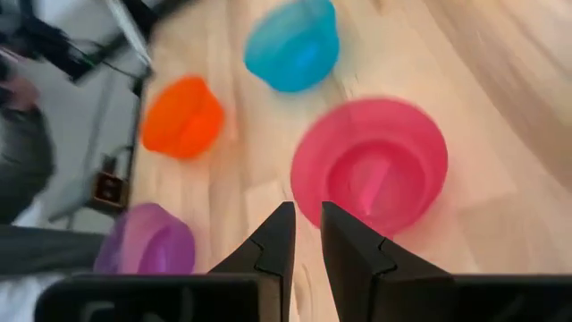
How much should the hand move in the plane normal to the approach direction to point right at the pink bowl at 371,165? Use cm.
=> It's 6.8 cm right and 3.8 cm down in the gripper's frame.
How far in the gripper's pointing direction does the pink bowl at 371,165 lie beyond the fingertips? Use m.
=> 0.146 m in the pointing direction.
